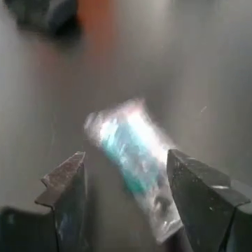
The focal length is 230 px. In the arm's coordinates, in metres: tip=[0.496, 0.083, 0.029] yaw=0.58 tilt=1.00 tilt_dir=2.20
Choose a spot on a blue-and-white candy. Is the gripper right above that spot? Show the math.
Blue-and-white candy: at (134, 157)
Going straight down, the gripper lands at: (126, 183)
Error right in the picture: about 0.006 m
Error up in the picture: about 0.015 m
Picture right, in the arm's axes = (cos(yaw), sin(yaw)) = (cos(0.58), sin(0.58)) = (0.836, 0.548)
Picture up, in the arm's axes = (-sin(yaw), cos(yaw)) = (-0.548, 0.836)
Move = error right * picture right + error up * picture up = 0.006 * (0.836, 0.548) + 0.015 * (-0.548, 0.836) = (-0.003, 0.016) m
Target = tip + move = (0.496, 0.083) + (-0.003, 0.016) = (0.493, 0.099) m
Distance to move = sqrt((-0.003)^2 + 0.016^2) = 0.016 m
Lined up (within 0.02 m)? 0.016 < 0.02, so yes
